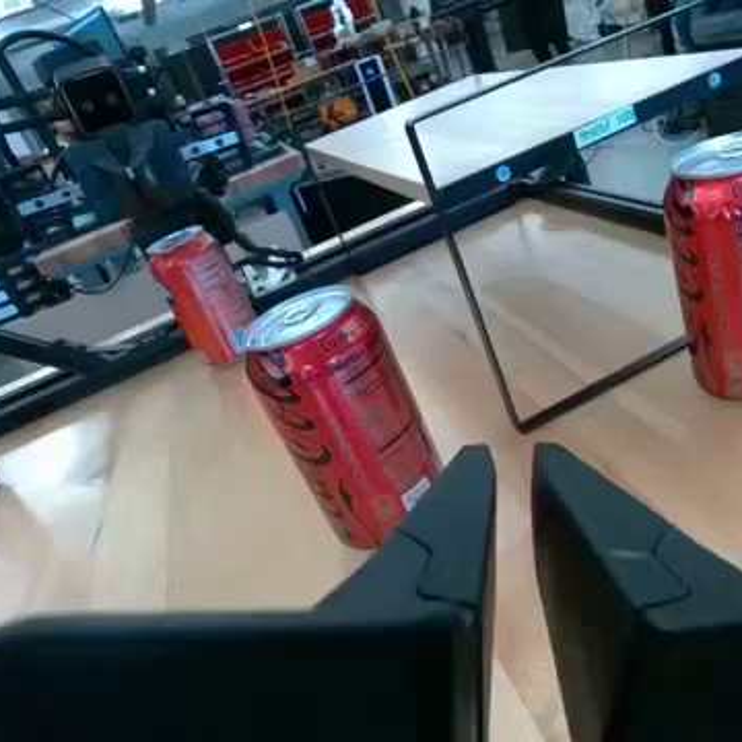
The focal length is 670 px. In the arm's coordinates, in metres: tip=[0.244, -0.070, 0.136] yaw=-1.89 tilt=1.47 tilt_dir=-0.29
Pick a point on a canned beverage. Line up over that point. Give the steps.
Canned beverage: pixel (322, 367)
Going straight down, the gripper lands: below the image
Error right in the image ≈ -0.077 m
Error up in the image ≈ 0.164 m
Image right, in the arm's axes = (cos(yaw), sin(yaw)) = (cos(-1.89), sin(-1.89)) = (-0.314, -0.949)
Image up, in the arm's axes = (-sin(yaw), cos(yaw)) = (0.949, -0.314)
Move = error right × image right + error up × image up = -0.077 × (-0.314, -0.949) + 0.164 × (0.949, -0.314) = (0.180, 0.022) m
Goal = tip + move = (0.244, -0.070) + (0.180, 0.022) = (0.424, -0.048) m
Length of the move = √(0.180² + 0.022²) = 0.181 m
Lined up before the move (within 0.02 m)? 0.181 ≥ 0.02, so no
